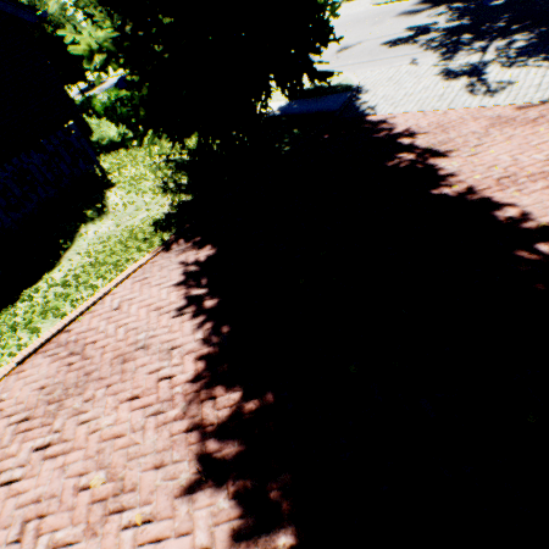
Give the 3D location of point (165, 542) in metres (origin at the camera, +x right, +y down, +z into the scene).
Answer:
(-0.91, 2.22, 3.11)

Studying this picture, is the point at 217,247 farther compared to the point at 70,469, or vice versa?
the point at 217,247

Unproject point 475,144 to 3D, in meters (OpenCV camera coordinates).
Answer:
(3.86, -2.47, 7.67)

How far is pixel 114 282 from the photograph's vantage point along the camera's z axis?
6907mm

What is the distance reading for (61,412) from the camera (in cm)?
470

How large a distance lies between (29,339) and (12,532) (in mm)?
3454

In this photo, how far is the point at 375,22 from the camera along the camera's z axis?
18626 millimetres

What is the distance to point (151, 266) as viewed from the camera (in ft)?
23.3

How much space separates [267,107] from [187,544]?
12.6m

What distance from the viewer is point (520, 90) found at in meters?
9.12

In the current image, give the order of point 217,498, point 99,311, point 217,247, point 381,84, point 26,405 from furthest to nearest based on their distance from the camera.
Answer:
point 381,84 → point 217,247 → point 99,311 → point 26,405 → point 217,498

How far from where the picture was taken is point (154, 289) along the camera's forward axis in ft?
21.1

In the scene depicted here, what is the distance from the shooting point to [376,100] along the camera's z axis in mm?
11527

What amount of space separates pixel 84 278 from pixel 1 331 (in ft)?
5.28

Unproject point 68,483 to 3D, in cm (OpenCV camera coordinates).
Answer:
(-209, 213, 384)

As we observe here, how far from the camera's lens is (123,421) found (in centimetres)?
430

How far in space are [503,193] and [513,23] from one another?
994 cm

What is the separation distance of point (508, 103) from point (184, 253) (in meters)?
7.85

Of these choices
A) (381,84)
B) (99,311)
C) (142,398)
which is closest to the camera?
(142,398)

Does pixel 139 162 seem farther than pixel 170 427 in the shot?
Yes

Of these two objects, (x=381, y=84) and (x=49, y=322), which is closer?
(x=49, y=322)

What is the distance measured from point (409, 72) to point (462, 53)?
5.20ft

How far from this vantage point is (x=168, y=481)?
11.6ft
